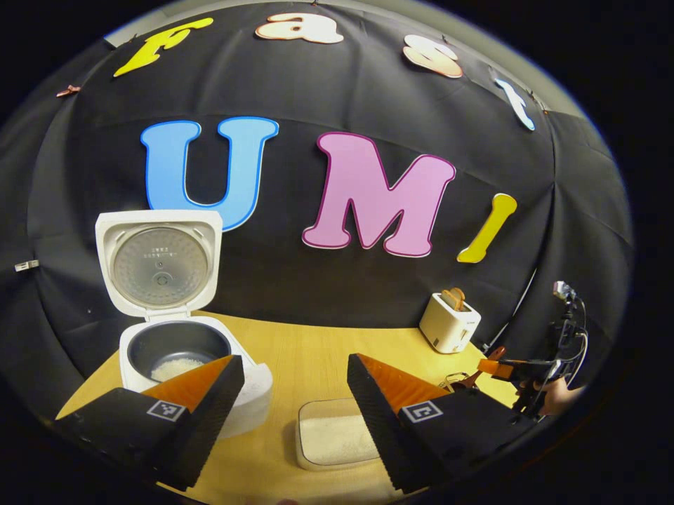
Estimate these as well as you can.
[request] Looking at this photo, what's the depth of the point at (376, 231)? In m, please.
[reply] Approximately 0.55 metres.
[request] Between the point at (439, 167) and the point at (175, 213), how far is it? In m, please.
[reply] Approximately 0.60 metres.
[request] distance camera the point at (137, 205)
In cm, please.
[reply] Approximately 39 centimetres.
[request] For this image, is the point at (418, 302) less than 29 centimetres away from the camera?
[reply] No.
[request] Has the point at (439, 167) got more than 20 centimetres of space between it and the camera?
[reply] Yes.
